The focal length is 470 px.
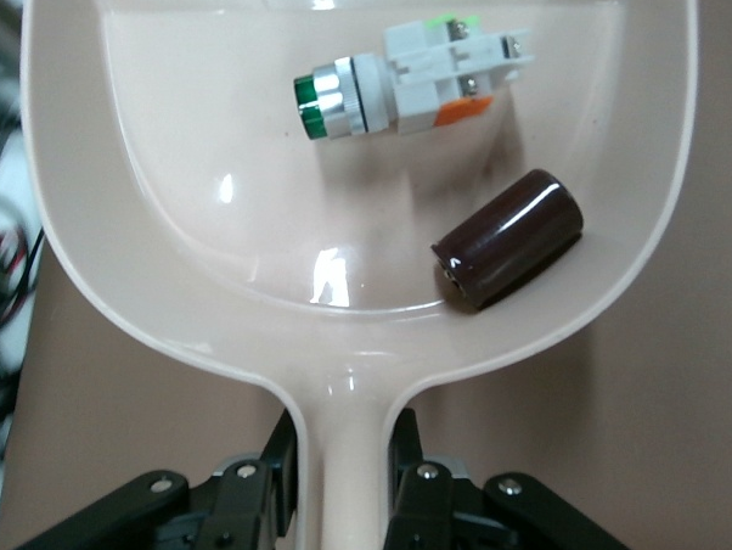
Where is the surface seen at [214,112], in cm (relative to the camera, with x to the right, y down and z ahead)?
(-6.6, -7.1, 20.7)

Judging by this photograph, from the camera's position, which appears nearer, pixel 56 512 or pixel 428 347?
pixel 428 347

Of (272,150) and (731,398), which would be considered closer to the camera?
(272,150)

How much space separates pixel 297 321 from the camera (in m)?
0.19

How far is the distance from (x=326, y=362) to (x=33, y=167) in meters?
0.12

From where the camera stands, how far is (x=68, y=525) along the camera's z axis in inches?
3.84

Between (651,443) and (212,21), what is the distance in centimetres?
36.1

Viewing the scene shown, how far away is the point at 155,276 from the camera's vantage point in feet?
0.60

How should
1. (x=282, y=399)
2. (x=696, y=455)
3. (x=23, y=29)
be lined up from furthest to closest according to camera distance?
(x=696, y=455) → (x=23, y=29) → (x=282, y=399)

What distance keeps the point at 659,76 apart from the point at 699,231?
0.21 meters

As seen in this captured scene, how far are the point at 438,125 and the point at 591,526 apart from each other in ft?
0.52

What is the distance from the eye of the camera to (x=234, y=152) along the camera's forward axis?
0.21 metres

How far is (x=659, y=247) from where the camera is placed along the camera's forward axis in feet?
1.10

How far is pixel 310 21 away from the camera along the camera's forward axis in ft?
0.66

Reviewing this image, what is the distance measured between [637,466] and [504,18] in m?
0.29

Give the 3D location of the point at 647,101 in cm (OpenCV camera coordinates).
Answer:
(10.7, -6.6, 17.5)

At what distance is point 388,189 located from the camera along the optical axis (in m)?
0.20

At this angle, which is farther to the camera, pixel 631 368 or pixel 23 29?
pixel 631 368

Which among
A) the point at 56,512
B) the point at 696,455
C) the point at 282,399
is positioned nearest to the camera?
the point at 282,399

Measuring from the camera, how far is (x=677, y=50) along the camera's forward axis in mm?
166

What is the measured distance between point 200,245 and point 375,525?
5.22 inches

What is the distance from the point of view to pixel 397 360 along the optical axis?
0.17 metres

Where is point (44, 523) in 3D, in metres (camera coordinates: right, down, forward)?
(-0.246, 0.191, 0.365)
